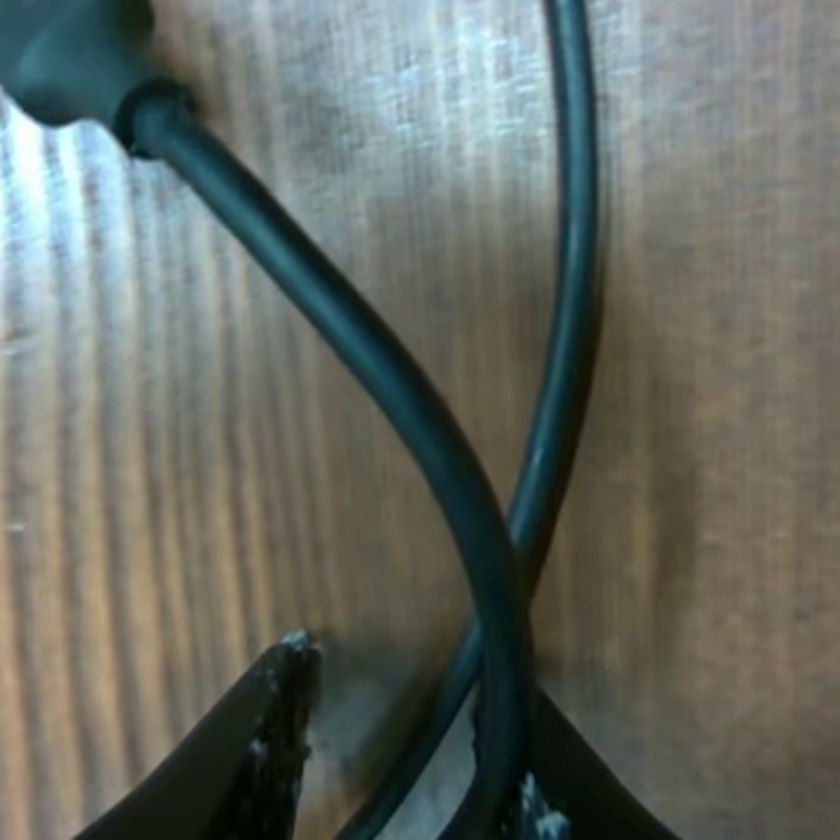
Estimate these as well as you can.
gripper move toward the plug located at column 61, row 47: Left by 0.032 meters / up by 0.073 meters / forward by 0.012 meters.
